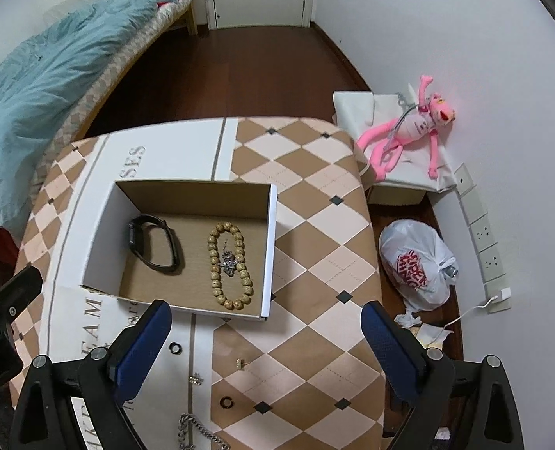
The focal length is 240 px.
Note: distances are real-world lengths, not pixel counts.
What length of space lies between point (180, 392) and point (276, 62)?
5.340 ft

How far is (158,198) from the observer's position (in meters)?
0.246

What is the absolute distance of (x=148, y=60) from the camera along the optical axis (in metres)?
1.335

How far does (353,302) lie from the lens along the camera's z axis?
9.65 inches

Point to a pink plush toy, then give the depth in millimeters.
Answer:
(408,130), 654 millimeters

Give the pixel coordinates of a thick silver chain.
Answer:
(198, 442)

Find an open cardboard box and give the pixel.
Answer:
(99, 239)

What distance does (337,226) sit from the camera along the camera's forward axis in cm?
28.5

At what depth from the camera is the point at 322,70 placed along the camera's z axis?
1.269 metres

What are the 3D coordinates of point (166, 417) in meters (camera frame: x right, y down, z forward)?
(-0.117, 0.206, 0.174)

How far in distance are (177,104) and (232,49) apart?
74.2cm

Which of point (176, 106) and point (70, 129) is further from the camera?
point (176, 106)

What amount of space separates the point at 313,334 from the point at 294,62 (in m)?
1.579

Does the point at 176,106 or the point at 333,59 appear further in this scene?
the point at 333,59

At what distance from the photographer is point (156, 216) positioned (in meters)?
0.274

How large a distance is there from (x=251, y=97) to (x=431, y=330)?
1229mm

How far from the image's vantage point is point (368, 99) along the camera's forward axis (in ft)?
2.545

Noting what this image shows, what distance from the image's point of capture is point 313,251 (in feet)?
0.885

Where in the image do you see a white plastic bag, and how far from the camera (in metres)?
(416, 267), 0.542 metres

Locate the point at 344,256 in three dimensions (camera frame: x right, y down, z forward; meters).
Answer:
(0.077, 0.036, 0.268)

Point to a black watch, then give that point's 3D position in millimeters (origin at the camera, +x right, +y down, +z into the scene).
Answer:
[155,245], at (-144, 24, 259)

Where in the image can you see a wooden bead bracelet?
(230, 265)

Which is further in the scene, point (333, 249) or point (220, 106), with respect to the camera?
point (220, 106)
